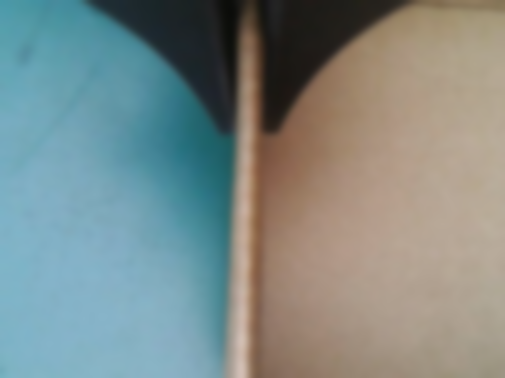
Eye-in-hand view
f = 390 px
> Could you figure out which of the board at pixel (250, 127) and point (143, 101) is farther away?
point (143, 101)
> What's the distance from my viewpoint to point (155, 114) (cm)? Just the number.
18.8
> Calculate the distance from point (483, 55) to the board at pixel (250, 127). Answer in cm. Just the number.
16.3
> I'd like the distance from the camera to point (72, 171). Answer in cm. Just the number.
18.1
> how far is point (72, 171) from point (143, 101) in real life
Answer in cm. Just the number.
4.7
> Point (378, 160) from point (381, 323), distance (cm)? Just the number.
7.3
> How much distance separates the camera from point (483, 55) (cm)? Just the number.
19.3
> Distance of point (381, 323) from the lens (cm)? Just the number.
17.3
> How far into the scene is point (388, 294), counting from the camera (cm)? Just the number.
17.4
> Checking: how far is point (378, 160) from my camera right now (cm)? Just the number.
18.1
